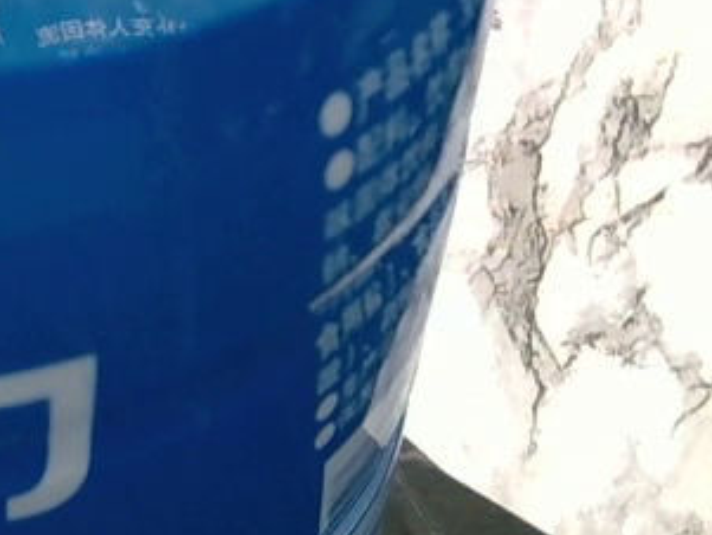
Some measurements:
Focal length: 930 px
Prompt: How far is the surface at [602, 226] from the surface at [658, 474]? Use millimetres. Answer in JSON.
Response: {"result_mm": 66}

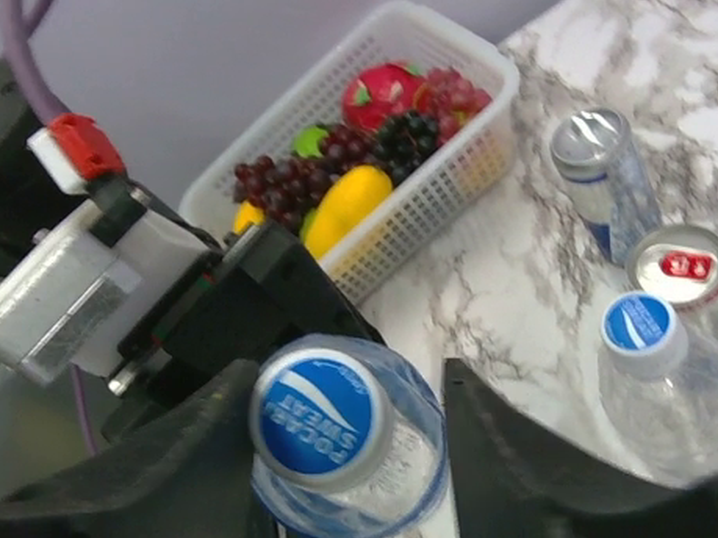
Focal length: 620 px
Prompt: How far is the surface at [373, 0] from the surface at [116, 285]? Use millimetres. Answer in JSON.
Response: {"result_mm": 602}

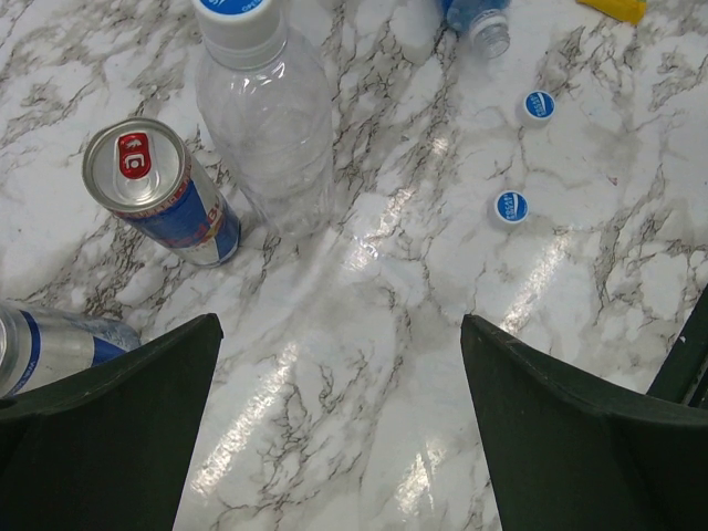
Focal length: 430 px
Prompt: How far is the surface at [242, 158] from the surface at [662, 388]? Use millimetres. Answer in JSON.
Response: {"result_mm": 353}

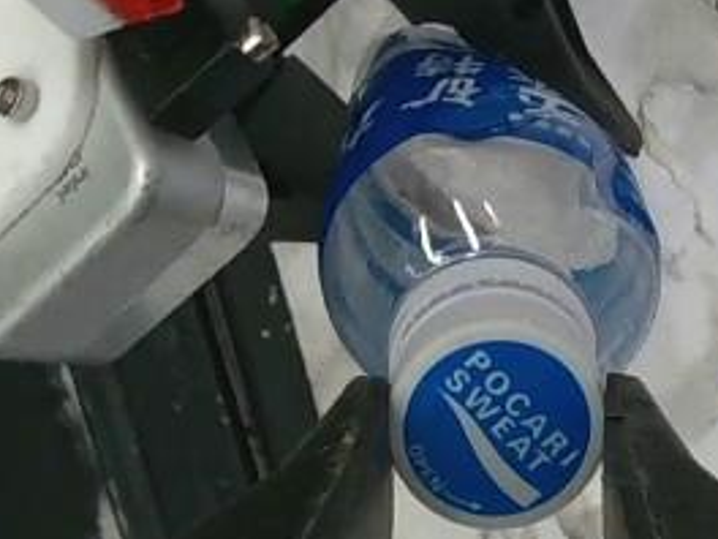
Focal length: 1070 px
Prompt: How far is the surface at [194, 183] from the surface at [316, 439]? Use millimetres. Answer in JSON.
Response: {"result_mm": 42}

